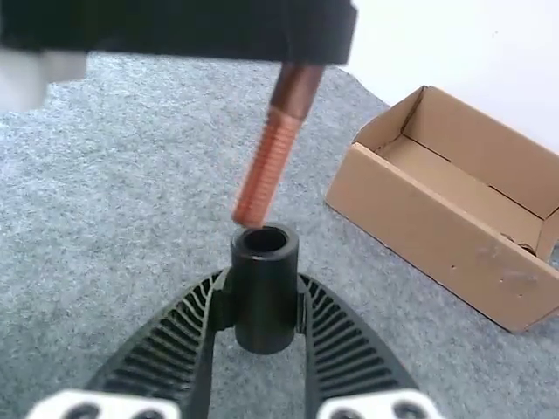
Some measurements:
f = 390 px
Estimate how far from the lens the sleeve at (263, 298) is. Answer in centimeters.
10.7 cm
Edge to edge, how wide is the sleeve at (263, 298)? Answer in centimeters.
2.1 cm
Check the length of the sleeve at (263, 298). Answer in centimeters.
3.9 cm
